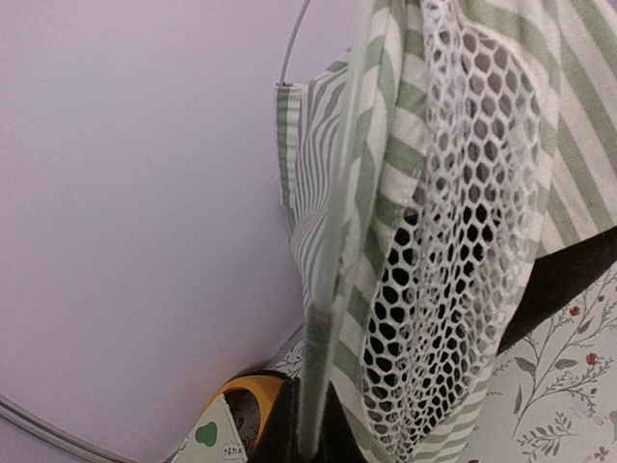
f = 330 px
- Tell me how far into the scene the spot at 247,308 sits, measured from the camera.
- 467 millimetres
- Ranking the spot at 469,126 and the spot at 274,297 by distance from the camera, which comes out farther?
- The spot at 274,297
- From where this photo was taken, how far away is the spot at 559,318?
- 247 millimetres
- How much distance lies between the spot at 277,335 and the spot at 274,297, point to point?
- 69 millimetres
